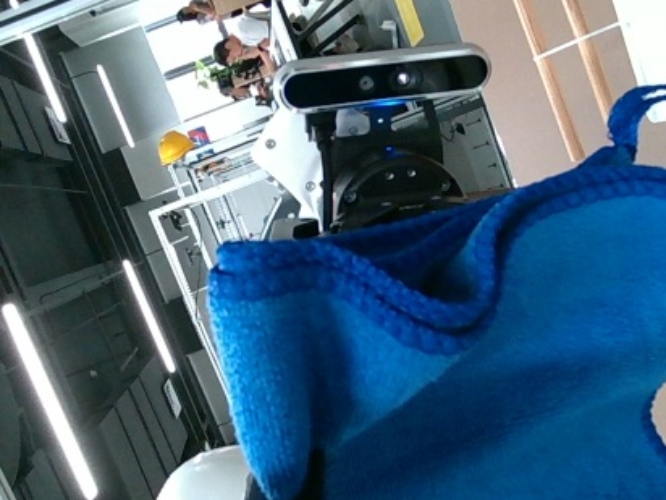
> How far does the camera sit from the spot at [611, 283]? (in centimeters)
15.7
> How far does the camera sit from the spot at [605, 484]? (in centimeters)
15.8
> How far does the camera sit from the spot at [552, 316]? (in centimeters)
15.5
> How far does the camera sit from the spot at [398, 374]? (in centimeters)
13.9
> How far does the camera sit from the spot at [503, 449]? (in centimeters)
15.7
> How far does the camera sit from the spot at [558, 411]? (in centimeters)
15.8
